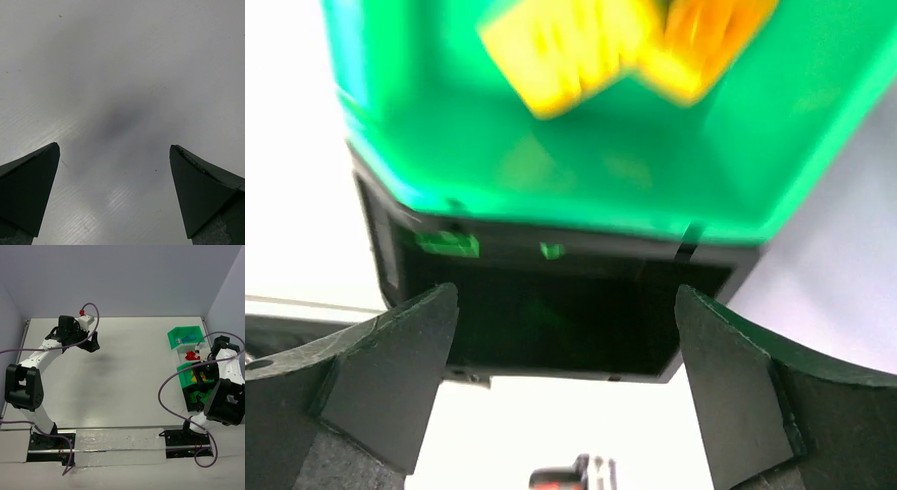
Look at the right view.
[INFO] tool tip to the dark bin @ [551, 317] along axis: 5 centimeters.
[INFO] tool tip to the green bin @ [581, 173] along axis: 4 centimeters.
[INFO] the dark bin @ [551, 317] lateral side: Left.
